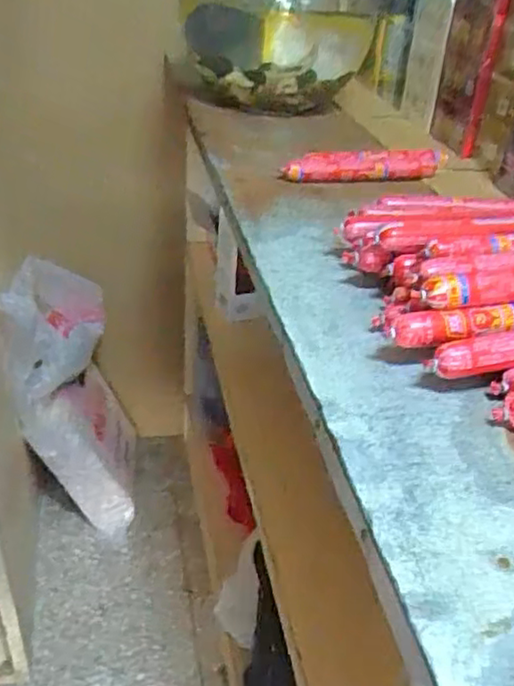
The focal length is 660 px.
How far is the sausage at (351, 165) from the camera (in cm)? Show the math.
Endpoints: (280, 168), (441, 163)
Actual size ≈ 15.8 cm
Size in pixels = √((441 − 280)² + (168 − 163)²) = 161 px
Depth = focal length × actual size / size in pixels = 660 × 15.8 / 161 = 64.8 cm
